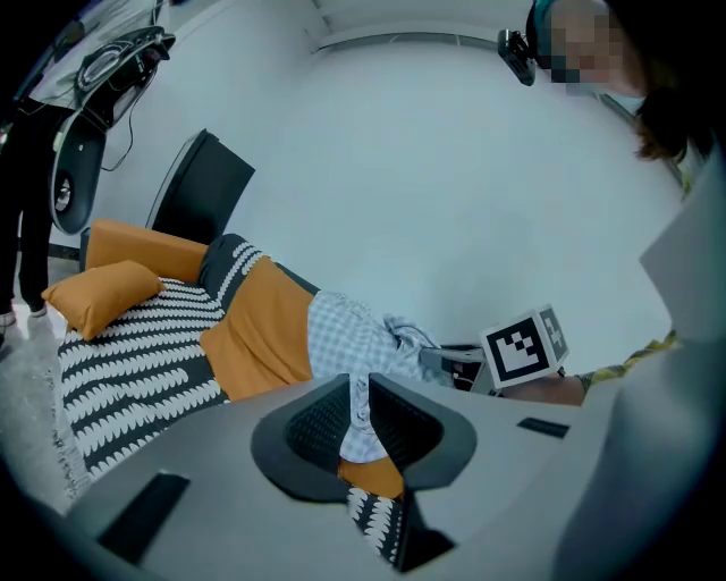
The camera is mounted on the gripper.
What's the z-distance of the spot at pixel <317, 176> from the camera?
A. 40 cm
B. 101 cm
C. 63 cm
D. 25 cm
C. 63 cm
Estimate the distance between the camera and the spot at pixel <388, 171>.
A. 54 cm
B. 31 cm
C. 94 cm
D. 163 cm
A. 54 cm
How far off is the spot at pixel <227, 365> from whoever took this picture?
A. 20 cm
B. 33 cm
B. 33 cm
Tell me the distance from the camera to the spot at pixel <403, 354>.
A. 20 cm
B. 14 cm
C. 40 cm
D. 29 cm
D. 29 cm
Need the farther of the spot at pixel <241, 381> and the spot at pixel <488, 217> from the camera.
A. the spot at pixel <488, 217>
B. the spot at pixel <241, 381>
A. the spot at pixel <488, 217>
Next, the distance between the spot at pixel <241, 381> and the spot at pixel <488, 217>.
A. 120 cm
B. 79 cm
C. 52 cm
B. 79 cm
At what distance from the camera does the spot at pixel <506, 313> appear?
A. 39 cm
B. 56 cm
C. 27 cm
A. 39 cm
